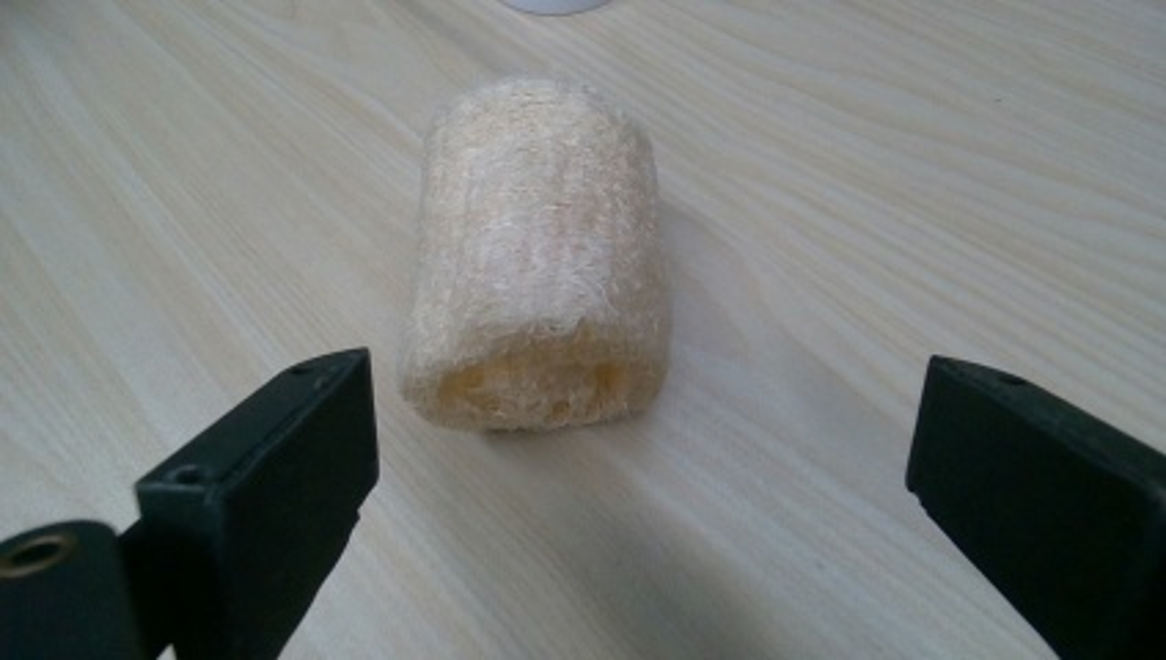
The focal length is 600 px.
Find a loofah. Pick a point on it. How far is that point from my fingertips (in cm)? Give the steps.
Where the fingertips would meet: pixel (629, 364), depth ≈ 11.2 cm
Loofah: pixel (540, 323), depth ≈ 11.2 cm
Ahead = object depth - fingertip depth = 11.2 - 11.2 = 0.0 cm
Right of the fingertips ≈ -1.7 cm
Down from the fingertips ≈ -0.8 cm
Distance = √(ahead² + right² + down²) = √(0.0² + (-1.7)² + (-0.8)²) = 1.9 cm
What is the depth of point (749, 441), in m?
0.162
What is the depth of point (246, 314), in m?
0.186
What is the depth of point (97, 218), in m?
0.207
